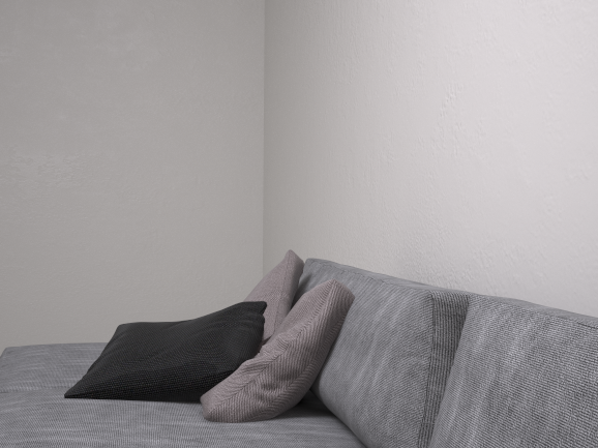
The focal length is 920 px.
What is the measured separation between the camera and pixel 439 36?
8.16 feet

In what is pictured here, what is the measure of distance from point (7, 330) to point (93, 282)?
0.58 metres

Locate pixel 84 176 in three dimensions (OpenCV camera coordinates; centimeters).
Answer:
(-133, -29, 596)

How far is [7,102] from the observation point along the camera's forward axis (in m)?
5.89

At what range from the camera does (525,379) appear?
1.07 meters

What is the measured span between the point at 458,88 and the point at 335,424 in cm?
93

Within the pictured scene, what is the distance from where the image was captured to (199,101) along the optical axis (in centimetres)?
608

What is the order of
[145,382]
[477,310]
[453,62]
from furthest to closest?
[453,62], [145,382], [477,310]

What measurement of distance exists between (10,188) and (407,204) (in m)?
3.75

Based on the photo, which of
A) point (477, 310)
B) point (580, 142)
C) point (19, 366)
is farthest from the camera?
point (19, 366)

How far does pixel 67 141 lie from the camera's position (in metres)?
5.95

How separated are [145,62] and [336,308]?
172 inches

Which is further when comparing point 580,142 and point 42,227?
point 42,227

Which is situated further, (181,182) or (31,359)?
(181,182)

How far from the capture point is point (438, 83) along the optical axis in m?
2.49

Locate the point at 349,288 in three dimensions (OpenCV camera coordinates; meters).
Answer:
(0.11, 0.15, 2.08)

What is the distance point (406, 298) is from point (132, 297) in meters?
4.63

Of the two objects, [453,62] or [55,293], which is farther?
[55,293]

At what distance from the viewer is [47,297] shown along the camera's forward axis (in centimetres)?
592

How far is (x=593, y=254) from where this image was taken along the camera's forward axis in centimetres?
159

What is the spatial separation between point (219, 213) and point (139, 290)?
0.71 metres

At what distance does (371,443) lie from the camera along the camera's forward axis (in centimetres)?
155

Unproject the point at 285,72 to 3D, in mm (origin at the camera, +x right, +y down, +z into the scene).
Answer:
(-74, -850, 5243)
